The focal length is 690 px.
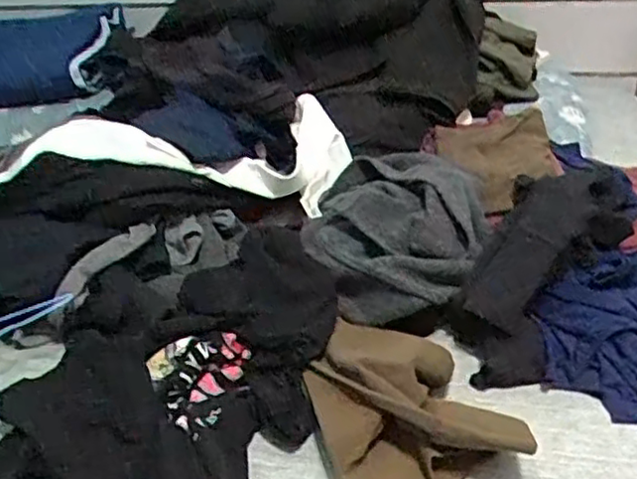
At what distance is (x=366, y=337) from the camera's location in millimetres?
764

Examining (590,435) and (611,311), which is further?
(611,311)

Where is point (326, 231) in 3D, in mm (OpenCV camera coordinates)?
(10, -11, 859)

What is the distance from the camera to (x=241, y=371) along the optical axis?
764 millimetres

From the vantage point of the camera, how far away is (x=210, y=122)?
3.414ft

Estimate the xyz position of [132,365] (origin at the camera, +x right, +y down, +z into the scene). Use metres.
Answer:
(-0.212, 0.143, 0.783)

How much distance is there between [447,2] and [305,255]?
0.781 metres

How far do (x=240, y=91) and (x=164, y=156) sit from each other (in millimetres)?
191

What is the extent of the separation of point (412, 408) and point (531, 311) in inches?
8.27

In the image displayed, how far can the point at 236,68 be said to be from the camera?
1.099 m

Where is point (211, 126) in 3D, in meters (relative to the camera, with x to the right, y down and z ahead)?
(-0.160, -0.169, 1.036)

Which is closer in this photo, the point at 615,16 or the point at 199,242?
the point at 199,242

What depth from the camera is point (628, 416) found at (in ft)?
2.324

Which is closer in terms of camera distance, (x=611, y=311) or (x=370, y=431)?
(x=370, y=431)

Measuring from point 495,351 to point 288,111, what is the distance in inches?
20.90

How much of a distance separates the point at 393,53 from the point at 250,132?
374mm

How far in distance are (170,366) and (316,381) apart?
6.73 inches

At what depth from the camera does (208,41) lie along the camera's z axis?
1.140 metres

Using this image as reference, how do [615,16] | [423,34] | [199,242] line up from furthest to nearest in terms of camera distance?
1. [615,16]
2. [423,34]
3. [199,242]

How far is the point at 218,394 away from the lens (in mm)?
748

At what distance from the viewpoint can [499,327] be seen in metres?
0.786

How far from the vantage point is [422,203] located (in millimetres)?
874

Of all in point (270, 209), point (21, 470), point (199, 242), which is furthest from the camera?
point (270, 209)
